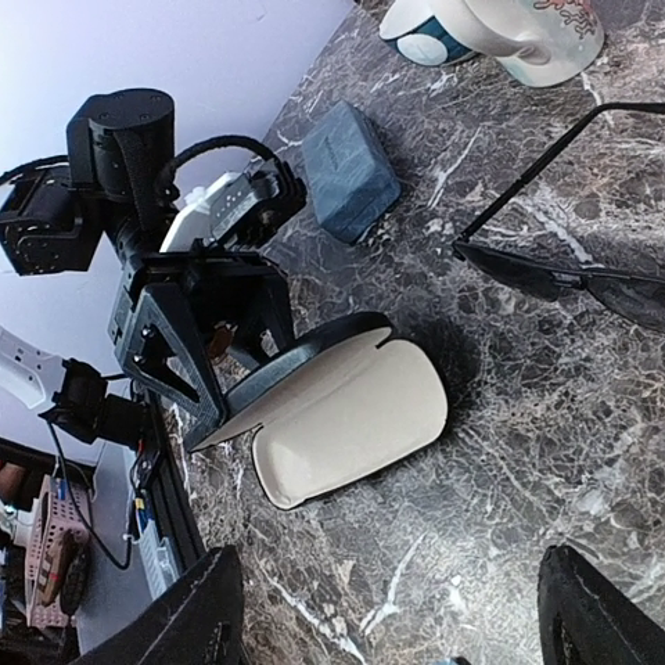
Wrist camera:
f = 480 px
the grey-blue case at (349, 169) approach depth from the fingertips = 310 millimeters
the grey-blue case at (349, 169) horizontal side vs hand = Left
